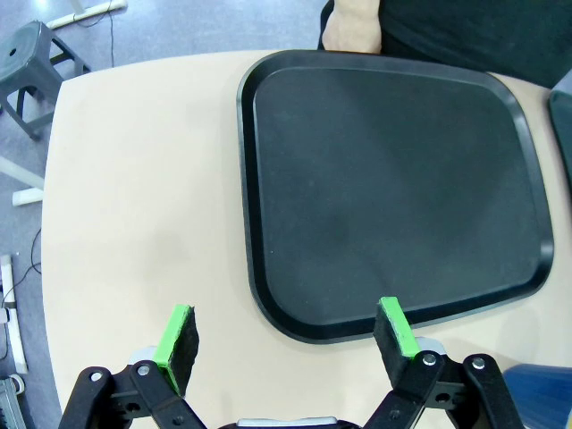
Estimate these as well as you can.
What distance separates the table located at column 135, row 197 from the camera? 256 mm.
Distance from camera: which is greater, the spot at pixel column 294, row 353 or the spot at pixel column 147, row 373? The spot at pixel column 294, row 353.
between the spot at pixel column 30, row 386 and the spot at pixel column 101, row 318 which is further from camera The spot at pixel column 30, row 386.
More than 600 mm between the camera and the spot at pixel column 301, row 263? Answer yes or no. No.
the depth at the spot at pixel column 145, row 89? 274 mm.
